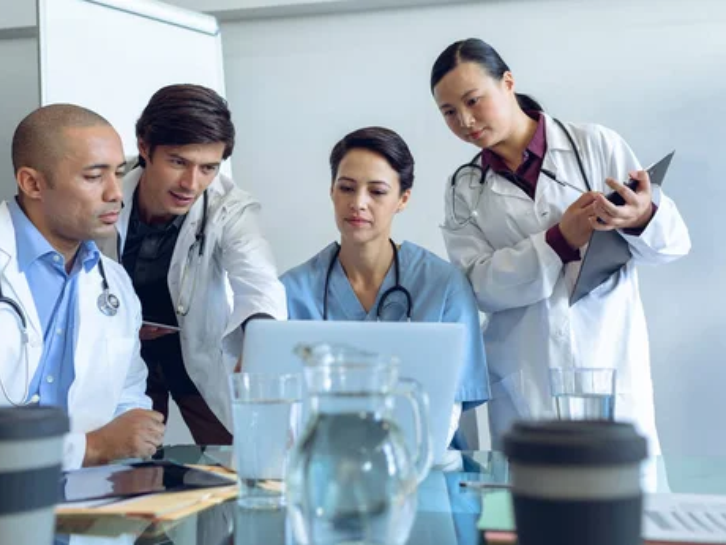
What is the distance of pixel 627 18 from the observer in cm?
289

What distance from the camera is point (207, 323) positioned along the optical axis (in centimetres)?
219

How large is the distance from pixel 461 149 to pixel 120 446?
194 cm

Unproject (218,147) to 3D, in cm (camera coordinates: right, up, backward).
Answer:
(-35, 30, -210)

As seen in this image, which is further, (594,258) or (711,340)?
(711,340)

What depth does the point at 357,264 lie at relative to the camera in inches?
82.1

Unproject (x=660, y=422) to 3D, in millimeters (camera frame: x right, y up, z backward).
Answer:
(982, -495, -2876)

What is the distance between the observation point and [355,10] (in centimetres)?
309

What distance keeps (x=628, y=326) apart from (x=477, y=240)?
1.40 ft

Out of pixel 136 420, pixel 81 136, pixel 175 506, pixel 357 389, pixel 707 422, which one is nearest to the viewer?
pixel 357 389

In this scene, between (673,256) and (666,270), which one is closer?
(673,256)

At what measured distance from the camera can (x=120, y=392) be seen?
66.8 inches

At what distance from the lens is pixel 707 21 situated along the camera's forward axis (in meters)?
2.85

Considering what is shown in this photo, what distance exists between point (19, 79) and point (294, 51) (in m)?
1.07

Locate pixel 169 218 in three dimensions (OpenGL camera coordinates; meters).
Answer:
(-0.50, 0.14, -2.22)

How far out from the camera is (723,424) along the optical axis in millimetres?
2836

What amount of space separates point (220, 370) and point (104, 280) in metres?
0.54

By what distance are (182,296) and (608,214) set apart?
3.41 feet

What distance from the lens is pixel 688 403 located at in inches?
113

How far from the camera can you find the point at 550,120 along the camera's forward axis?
2.25 metres

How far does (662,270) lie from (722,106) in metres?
0.57

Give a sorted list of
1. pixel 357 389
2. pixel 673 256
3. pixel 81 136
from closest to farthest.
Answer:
1. pixel 357 389
2. pixel 81 136
3. pixel 673 256

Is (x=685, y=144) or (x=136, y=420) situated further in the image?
(x=685, y=144)
